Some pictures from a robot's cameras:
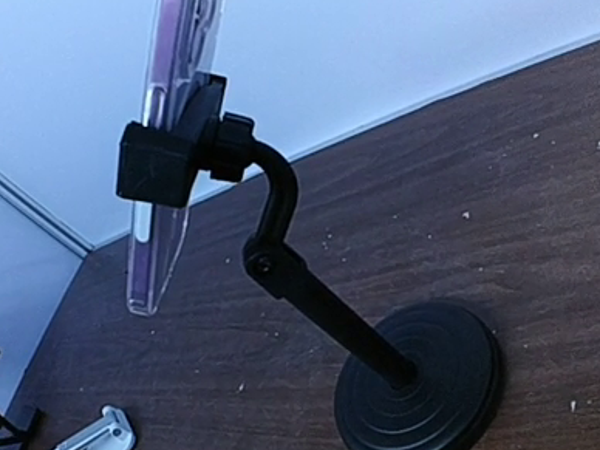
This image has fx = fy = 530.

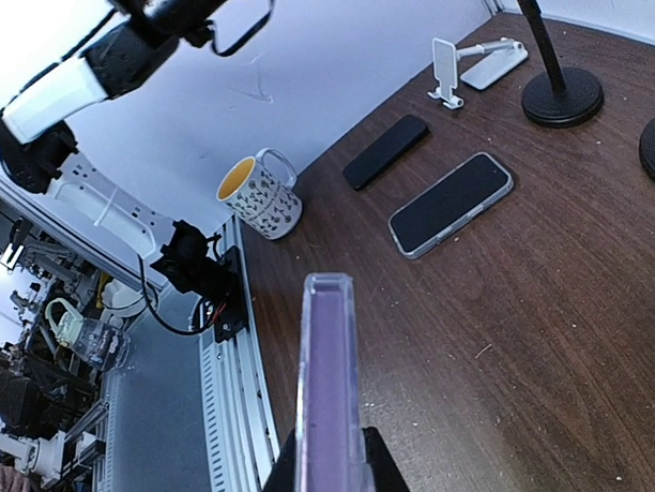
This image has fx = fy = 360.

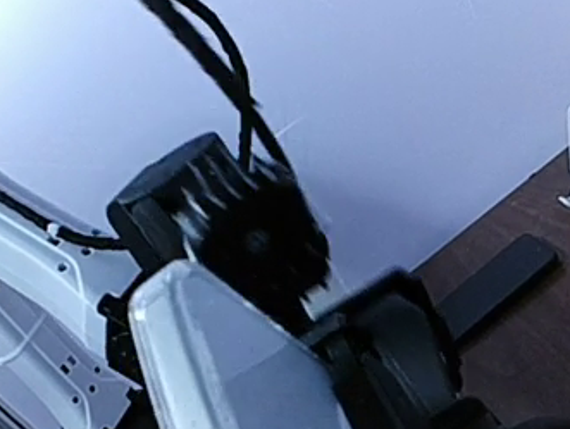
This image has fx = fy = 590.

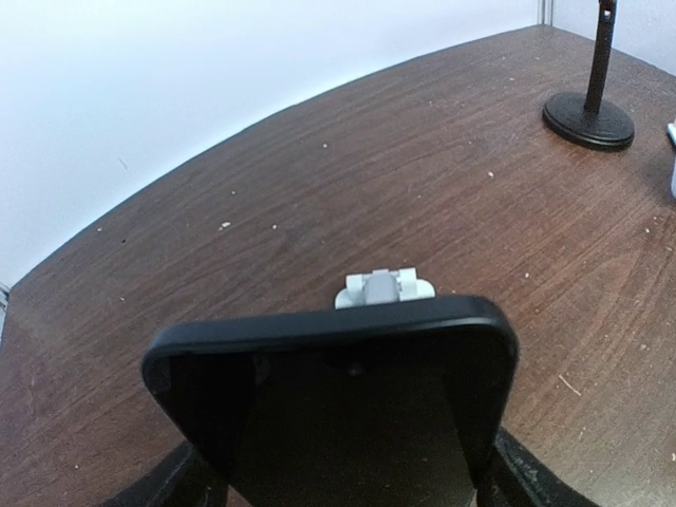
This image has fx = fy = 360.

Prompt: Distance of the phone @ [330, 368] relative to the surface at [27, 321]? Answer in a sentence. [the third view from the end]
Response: Measured in 3D, the distance from the surface at [27, 321] to the phone @ [330, 368] is 406.5 centimeters.

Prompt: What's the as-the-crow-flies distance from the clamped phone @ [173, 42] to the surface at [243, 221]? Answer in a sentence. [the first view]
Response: distance from the clamped phone @ [173, 42] to the surface at [243, 221] is roughly 44.6 centimeters

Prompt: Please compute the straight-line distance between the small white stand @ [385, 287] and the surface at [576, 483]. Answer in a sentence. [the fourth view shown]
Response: The distance of the small white stand @ [385, 287] from the surface at [576, 483] is about 16.3 centimeters.

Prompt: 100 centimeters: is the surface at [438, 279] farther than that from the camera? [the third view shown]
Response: no

